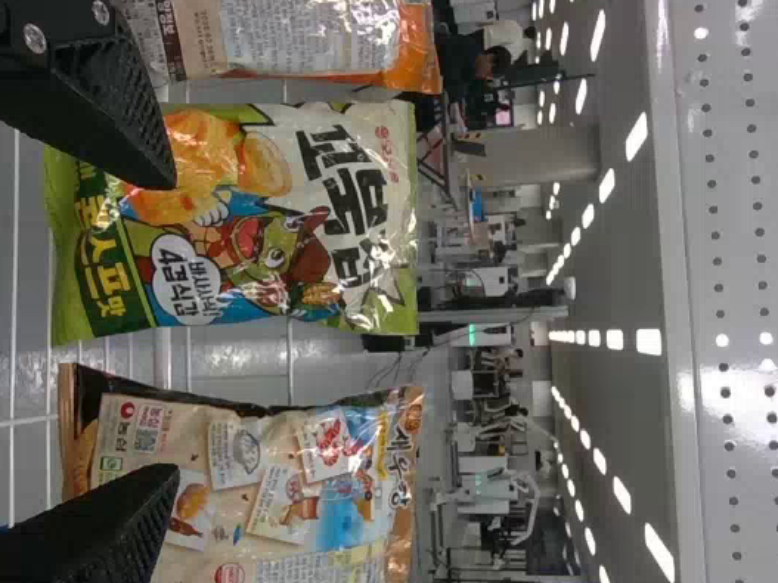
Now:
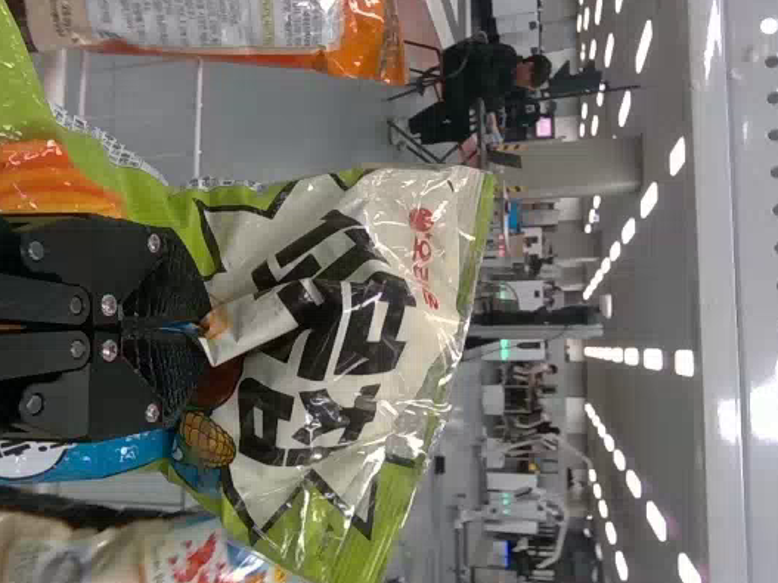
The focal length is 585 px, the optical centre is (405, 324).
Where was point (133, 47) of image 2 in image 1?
[251, 73]
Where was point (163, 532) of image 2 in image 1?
[304, 416]
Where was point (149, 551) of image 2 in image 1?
[299, 427]
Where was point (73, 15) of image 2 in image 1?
[215, 53]
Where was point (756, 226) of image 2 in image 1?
[698, 195]
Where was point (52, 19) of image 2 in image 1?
[200, 56]
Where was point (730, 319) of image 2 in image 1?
[682, 259]
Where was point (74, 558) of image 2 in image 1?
[248, 434]
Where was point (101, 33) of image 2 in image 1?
[231, 64]
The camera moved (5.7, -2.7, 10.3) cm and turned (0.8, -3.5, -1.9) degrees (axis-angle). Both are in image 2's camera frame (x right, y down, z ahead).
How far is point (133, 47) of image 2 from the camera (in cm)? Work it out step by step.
In image 1: (251, 73)
Lens distortion: small
With the camera's turn undone = (251, 73) rotated by (-0.8, 3.5, 1.9) degrees = (297, 82)
Shift in x = 297 - 133 = 164 px
Pixels from centre = 297 - 405 = -108 px
Depth = (focal length * move right - pixels from centre * move ahead) / shift = (585 * 5.7 - (-108) * 10.3) / 164 = (3334.5 - (-1112.4)) / 164 = 4446.9 / 164 = 27.1 cm
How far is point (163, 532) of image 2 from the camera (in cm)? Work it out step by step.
In image 1: (304, 416)
Lens distortion: small
With the camera's turn undone = (304, 416) rotated by (-0.8, 3.5, 1.9) degrees = (337, 421)
Shift in x = 337 - 163 = 174 px
Pixels from centre = 337 - 405 = -68 px
Depth = (focal length * move right - pixels from centre * move ahead) / shift = (585 * 5.7 - (-68) * 10.3) / 174 = (3334.5 - (-700.4)) / 174 = 4034.9 / 174 = 23.2 cm
